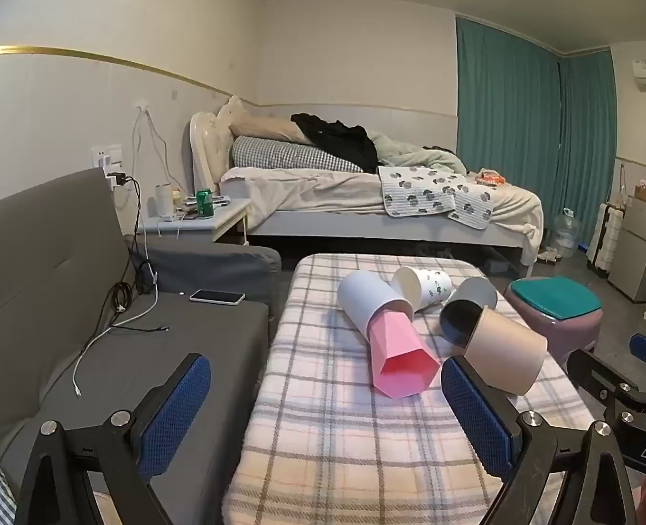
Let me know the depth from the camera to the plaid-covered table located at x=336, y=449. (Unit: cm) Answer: 22.2 centimetres.
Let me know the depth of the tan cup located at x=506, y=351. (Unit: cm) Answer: 24.8 centimetres.
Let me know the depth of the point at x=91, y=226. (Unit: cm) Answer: 65.1 centimetres.
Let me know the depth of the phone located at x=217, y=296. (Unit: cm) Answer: 84.5 centimetres.
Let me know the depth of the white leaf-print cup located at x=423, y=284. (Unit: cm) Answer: 40.8 centimetres.
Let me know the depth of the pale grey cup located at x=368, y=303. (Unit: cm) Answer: 35.0 centimetres.
